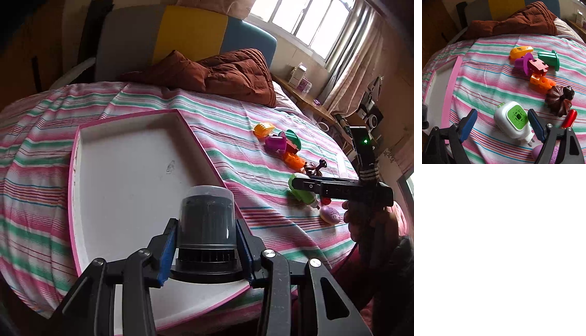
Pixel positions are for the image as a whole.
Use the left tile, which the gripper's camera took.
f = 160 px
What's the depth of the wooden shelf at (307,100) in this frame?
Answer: 85.8 cm
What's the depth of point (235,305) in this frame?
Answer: 14.1 cm
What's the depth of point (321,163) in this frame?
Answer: 28.8 cm
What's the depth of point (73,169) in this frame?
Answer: 15.8 cm
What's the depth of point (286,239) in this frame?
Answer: 21.0 cm
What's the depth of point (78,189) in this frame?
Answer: 16.5 cm
